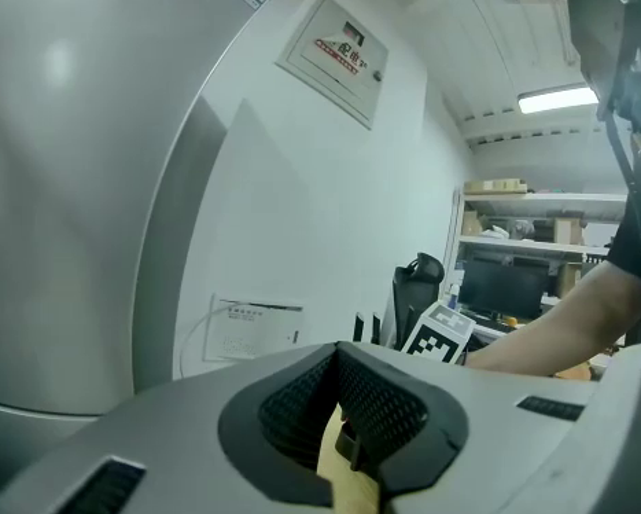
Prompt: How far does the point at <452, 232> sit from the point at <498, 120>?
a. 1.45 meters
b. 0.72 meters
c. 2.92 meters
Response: a

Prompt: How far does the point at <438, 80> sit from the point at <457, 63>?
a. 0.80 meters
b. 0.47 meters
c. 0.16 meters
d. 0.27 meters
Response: d

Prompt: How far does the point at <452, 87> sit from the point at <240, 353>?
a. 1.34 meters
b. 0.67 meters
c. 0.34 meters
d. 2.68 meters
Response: d

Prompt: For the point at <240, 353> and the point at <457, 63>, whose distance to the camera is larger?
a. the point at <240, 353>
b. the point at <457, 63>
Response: b

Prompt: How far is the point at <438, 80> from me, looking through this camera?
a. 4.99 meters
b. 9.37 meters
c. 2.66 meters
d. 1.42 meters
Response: d

